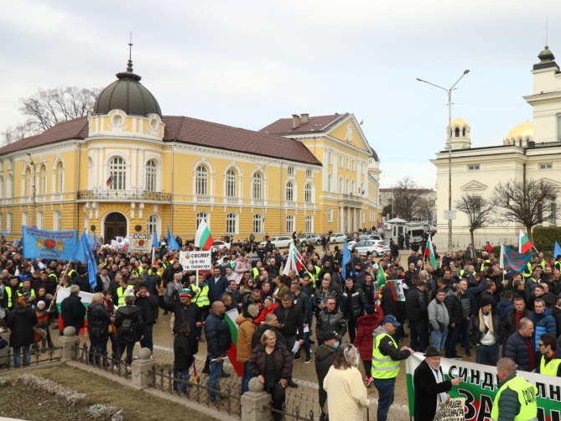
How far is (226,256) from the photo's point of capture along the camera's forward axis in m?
22.0

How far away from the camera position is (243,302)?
12.6 meters

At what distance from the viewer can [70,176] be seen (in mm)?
50317

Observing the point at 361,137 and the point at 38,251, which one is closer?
the point at 38,251

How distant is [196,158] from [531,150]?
104 feet

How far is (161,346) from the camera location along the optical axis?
13702 mm

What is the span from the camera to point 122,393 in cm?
916

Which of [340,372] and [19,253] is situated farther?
[19,253]

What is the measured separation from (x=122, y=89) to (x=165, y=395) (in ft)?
143

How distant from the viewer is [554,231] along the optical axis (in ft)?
105

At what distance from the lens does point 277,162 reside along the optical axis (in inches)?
2244

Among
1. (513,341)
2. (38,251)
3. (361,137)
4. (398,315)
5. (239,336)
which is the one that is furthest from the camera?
(361,137)

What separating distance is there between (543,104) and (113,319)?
45991mm

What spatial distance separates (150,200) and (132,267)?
29092 mm

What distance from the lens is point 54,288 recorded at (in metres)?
15.7

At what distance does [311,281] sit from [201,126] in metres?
43.5

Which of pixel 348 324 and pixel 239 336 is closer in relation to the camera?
pixel 239 336

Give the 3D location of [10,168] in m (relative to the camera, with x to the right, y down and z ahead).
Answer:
(-29.28, -4.57, 61.60)

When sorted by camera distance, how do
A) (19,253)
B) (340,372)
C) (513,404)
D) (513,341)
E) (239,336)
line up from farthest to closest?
(19,253) > (239,336) > (513,341) > (340,372) > (513,404)

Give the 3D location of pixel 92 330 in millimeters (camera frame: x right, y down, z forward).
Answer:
(-3689, 2467, 10746)

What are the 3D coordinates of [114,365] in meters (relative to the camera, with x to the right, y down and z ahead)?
(-3.15, 3.06, 10.28)

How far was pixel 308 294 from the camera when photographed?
11.7 metres

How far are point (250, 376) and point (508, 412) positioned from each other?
4.60 m
